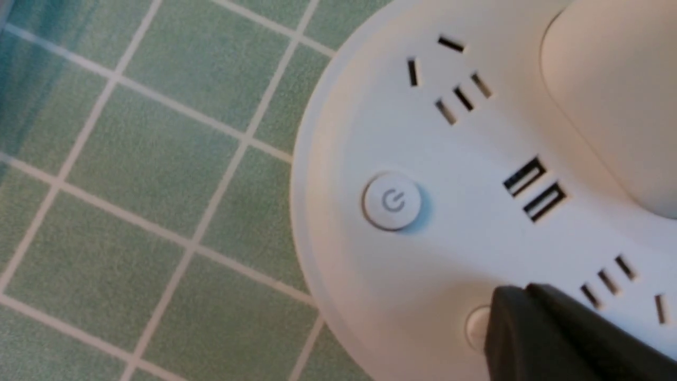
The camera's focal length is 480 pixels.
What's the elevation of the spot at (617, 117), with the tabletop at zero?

4.8 cm

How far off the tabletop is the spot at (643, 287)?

3.1 cm

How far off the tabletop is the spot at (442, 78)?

3.1 cm

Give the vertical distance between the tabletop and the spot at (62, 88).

0.0 cm

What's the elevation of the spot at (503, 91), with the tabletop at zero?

3.1 cm

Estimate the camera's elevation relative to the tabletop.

15.7 cm

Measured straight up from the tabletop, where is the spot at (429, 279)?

3.2 cm

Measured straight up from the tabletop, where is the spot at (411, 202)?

3.3 cm

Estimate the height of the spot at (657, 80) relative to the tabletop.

6.5 cm

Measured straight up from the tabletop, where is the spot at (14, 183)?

0.0 cm

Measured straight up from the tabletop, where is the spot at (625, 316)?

3.1 cm

